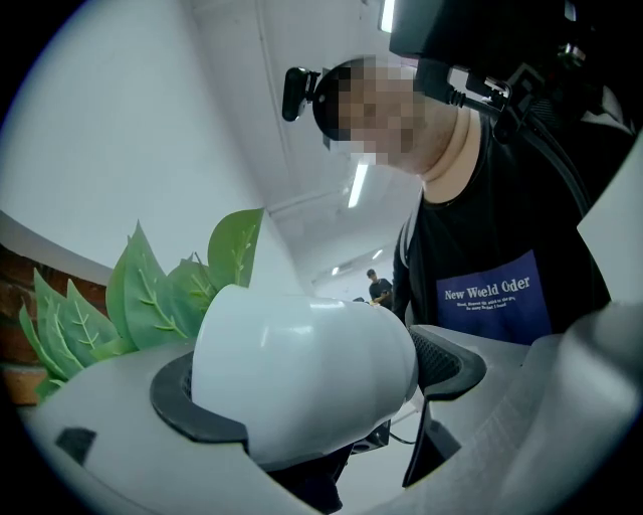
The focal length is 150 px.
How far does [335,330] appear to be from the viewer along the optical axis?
65mm

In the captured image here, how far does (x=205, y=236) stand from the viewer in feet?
1.472

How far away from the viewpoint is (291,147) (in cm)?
171.7

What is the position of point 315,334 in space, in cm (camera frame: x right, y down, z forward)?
(-0.5, 3.4, 6.2)

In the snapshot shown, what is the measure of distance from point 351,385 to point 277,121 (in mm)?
2105

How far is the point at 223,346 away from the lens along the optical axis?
5.0 cm

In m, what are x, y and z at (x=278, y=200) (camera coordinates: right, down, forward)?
(-0.791, -0.923, 2.356)

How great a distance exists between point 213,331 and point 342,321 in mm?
59

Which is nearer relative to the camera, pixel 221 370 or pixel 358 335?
pixel 221 370

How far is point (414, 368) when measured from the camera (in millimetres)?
68

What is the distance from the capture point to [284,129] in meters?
1.459

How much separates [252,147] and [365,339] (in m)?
2.159

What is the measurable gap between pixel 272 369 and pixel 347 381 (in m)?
0.031

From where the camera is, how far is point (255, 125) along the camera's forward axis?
4.153 feet

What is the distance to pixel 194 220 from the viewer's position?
15.82 inches

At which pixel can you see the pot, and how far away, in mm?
(301,371), 51 mm
